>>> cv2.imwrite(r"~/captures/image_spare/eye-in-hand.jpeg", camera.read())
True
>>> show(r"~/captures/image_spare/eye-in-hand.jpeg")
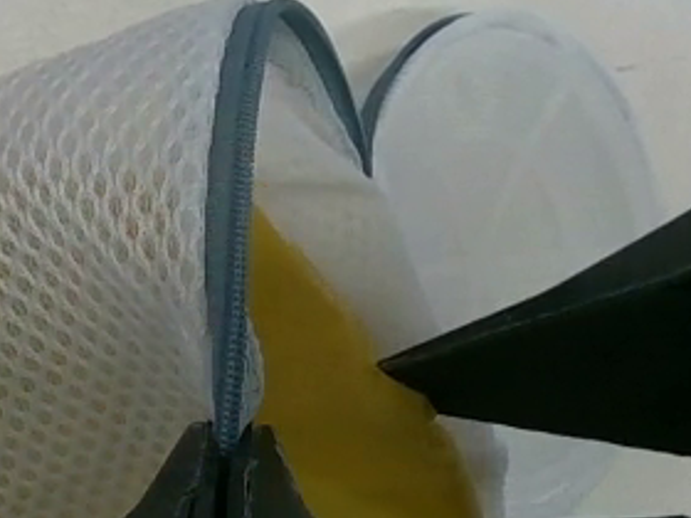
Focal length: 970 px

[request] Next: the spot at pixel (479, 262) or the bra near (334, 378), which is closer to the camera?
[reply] the bra near (334, 378)
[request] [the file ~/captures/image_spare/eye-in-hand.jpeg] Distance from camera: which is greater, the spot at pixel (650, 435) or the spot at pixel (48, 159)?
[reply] the spot at pixel (650, 435)
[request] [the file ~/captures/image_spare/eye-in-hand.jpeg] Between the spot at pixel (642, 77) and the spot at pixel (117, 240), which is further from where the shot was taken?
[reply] the spot at pixel (642, 77)
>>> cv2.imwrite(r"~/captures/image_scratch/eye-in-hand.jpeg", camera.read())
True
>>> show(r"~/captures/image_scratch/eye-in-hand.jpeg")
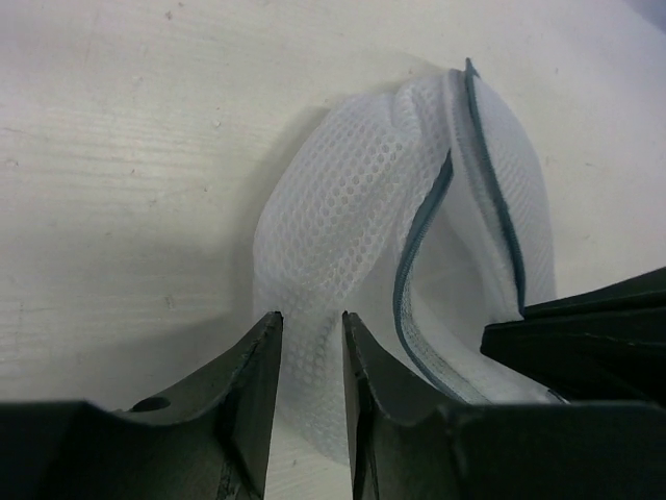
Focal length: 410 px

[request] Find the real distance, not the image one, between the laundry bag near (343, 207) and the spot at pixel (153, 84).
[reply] 81 mm
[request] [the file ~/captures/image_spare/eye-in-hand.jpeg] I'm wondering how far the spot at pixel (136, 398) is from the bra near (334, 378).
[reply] 48 mm
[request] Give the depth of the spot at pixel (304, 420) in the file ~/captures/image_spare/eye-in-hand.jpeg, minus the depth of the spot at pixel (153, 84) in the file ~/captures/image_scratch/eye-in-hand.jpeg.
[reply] 37 mm
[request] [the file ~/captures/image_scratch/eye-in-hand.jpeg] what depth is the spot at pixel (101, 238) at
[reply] 137 mm
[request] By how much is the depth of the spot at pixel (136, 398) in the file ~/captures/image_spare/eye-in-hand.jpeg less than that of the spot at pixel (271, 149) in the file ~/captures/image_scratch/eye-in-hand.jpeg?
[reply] 27 mm
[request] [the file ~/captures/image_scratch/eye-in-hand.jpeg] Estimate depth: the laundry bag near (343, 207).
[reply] 157 mm
